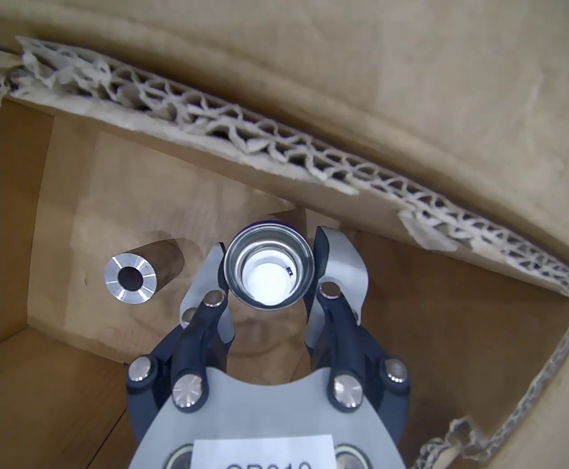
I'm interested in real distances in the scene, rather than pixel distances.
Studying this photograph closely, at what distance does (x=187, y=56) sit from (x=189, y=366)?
0.249ft

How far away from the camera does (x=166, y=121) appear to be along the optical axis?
0.04m

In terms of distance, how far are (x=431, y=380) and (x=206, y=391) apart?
0.08 meters

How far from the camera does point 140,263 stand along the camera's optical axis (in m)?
0.15

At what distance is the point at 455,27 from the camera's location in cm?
3.2

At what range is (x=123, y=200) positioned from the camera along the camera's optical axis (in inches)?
7.36

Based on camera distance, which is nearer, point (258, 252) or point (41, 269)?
point (258, 252)

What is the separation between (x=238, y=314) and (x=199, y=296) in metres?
0.13

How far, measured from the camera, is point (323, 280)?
0.09 meters

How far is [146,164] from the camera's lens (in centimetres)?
18.2

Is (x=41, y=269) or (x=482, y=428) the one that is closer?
(x=482, y=428)

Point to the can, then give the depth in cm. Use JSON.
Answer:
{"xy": [266, 277], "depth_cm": 8.5}

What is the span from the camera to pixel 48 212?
0.19m

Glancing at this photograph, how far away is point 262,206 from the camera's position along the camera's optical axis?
0.19 metres

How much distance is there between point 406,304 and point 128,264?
174mm

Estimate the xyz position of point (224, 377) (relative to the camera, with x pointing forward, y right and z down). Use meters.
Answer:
(0.062, -0.015, 0.042)

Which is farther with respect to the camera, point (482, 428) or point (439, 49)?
point (482, 428)

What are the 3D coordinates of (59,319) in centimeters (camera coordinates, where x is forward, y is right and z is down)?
(20.8, -21.8, 8.6)
